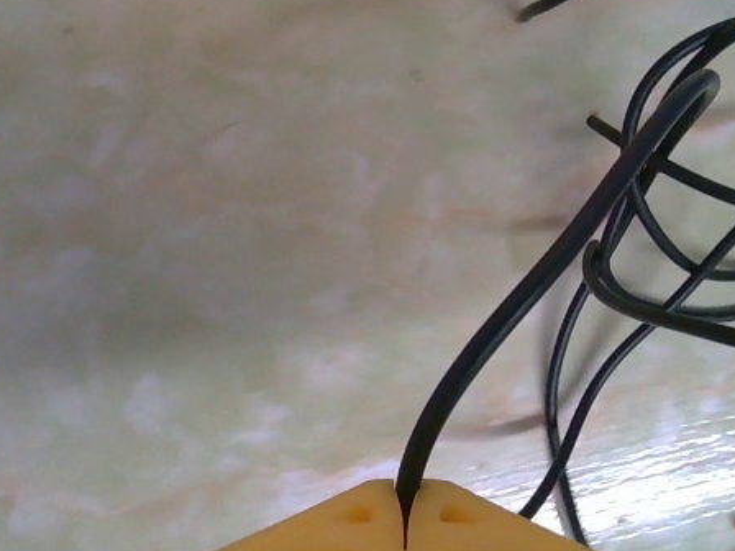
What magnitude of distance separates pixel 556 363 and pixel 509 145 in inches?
2.39

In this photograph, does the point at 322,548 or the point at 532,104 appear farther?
the point at 532,104

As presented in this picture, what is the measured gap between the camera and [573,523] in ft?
0.581

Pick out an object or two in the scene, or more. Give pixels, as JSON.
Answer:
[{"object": "black cable", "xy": [563, 253]}]

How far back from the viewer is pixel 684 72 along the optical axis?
16.9 cm

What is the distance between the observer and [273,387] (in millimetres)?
173

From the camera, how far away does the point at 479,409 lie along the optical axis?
0.574 ft

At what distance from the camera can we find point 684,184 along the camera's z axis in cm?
17.5

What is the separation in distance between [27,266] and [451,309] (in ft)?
0.364

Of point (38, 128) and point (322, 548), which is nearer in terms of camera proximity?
point (322, 548)

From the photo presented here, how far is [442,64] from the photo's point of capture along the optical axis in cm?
17.1

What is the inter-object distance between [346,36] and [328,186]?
40mm

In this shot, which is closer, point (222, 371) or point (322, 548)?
point (322, 548)

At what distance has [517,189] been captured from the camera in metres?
0.173

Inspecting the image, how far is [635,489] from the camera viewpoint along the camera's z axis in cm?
17.8

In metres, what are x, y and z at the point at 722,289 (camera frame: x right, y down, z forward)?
(0.101, 0.004, 0.177)

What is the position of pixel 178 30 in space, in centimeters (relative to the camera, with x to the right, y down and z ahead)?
(-4.9, -6.3, 16.8)

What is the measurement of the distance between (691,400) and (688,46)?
99 millimetres
